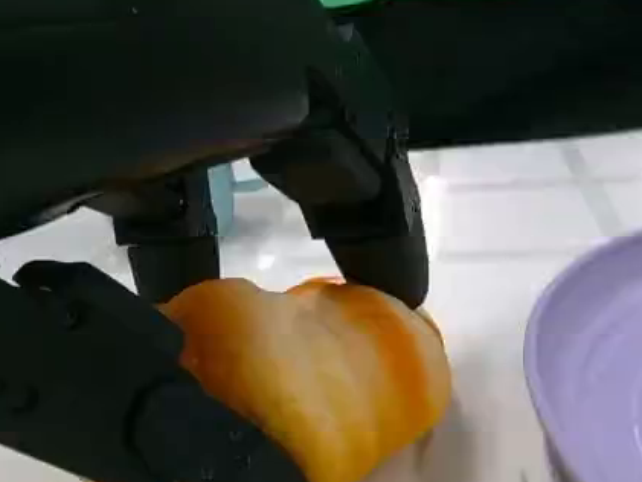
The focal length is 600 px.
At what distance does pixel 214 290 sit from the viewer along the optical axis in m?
0.13

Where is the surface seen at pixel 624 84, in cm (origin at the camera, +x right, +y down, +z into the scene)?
(29.0, -14.9, 58.4)

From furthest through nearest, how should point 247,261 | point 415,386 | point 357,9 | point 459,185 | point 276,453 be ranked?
point 357,9, point 459,185, point 247,261, point 415,386, point 276,453

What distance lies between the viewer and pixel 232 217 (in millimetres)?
355

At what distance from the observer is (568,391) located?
0.540 ft

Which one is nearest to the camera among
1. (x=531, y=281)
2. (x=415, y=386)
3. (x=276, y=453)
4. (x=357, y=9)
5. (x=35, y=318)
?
(x=35, y=318)

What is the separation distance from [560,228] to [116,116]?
26.2cm

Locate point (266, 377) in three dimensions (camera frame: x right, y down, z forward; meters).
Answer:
(-0.011, 0.027, 0.117)

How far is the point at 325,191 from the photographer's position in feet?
0.43

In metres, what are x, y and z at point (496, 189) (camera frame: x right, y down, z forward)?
(0.100, -0.029, 0.347)

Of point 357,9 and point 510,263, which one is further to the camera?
point 357,9

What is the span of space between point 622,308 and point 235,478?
15.0cm

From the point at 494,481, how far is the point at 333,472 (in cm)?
5.7

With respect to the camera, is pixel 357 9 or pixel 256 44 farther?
pixel 357 9

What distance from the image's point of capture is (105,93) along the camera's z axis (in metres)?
0.07

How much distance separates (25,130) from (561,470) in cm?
14.8

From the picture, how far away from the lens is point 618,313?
19.5 centimetres

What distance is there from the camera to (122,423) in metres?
0.09

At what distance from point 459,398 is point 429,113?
1.578ft

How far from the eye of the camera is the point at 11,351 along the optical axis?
78 millimetres

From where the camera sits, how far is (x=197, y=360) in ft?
0.40

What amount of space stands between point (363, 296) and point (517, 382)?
0.248 feet
